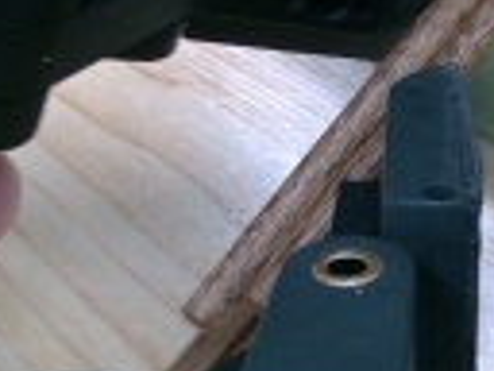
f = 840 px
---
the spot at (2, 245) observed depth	174 millimeters
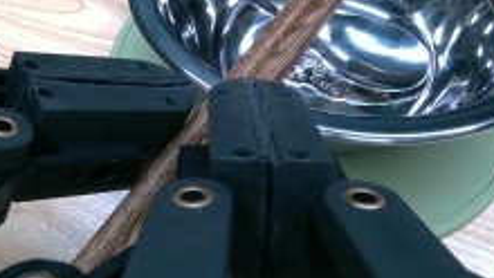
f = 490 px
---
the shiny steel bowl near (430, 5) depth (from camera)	188 millimeters
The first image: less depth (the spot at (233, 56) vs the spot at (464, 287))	the spot at (464, 287)
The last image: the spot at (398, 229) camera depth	58 millimeters
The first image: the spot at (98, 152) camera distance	181 millimeters
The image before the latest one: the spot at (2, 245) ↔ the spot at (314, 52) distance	95 millimeters
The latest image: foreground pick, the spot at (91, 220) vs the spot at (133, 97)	the spot at (133, 97)
